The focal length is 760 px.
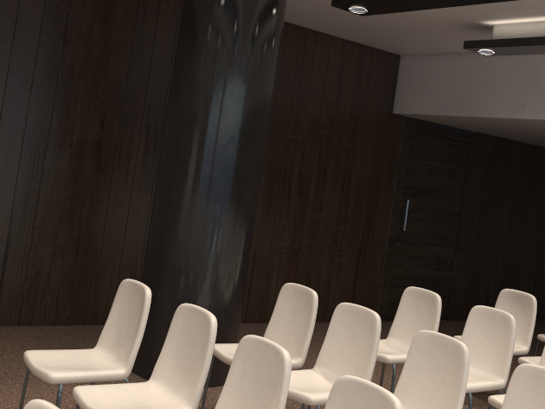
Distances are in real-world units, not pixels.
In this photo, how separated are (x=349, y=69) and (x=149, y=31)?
8.29 feet

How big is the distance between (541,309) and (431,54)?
15.5 ft

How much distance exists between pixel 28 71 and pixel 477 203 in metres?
6.19

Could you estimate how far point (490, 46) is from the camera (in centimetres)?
646

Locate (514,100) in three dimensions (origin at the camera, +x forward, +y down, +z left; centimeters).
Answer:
(760, -105, -243)

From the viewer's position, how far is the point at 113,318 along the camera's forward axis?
4366 mm

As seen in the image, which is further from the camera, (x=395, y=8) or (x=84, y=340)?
(x=84, y=340)

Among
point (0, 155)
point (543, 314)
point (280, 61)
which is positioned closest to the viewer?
point (0, 155)

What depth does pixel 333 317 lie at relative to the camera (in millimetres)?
4675

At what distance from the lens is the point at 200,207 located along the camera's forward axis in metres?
5.45

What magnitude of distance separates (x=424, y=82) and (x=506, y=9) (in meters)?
2.58

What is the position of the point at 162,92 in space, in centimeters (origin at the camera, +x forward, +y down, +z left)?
(702, -104, 103)

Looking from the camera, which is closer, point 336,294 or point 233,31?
point 233,31

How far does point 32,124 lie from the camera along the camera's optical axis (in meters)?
6.32

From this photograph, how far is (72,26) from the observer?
6404 millimetres

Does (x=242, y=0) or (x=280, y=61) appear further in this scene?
(x=280, y=61)

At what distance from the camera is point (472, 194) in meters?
9.97

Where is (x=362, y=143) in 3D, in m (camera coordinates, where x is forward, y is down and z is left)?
(8.65, -0.71, -1.02)

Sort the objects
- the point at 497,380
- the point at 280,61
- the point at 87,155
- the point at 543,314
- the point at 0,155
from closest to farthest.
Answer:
the point at 497,380, the point at 0,155, the point at 87,155, the point at 280,61, the point at 543,314

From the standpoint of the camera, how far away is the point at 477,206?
10.1m

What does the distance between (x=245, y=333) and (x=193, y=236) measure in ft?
7.55

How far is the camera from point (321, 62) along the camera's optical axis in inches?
321

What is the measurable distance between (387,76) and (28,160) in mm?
4330
